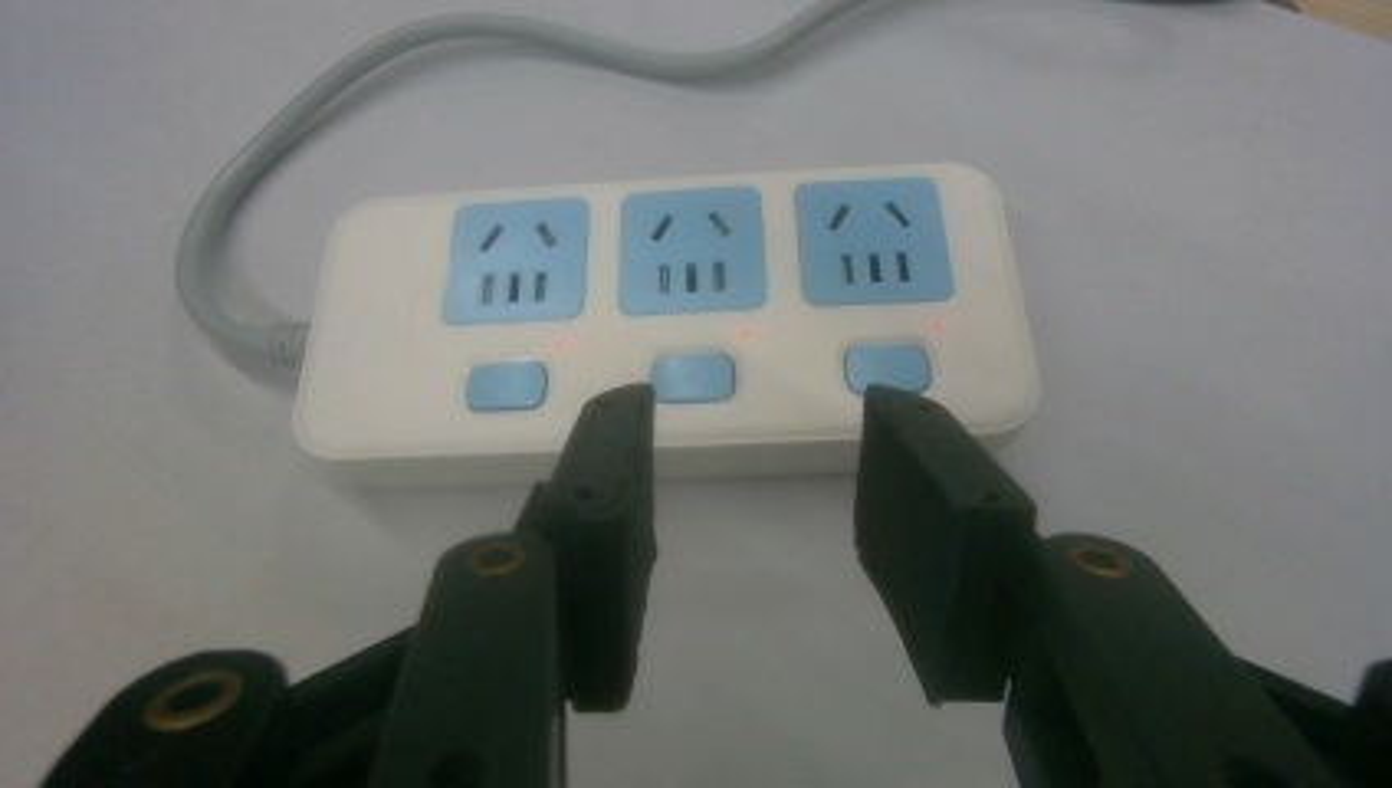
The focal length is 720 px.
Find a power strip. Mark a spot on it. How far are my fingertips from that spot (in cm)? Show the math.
Where the fingertips would meet: pixel (751, 435), depth: about 11.2 cm
Power strip: pixel (760, 290), depth: about 16.4 cm
Ahead = object depth - fingertip depth = 16.4 - 11.2 = 5.2 cm
Right of the fingertips: about 0.6 cm
Down from the fingertips: about -3.0 cm
Total distance = sqrt(ahead^2 + right^2 + down^2) = sqrt(5.2^2 + 0.6^2 + (-3.0)^2) = 6.0 cm
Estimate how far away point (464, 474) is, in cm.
16.8
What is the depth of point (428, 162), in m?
0.224
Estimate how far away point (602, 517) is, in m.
0.073
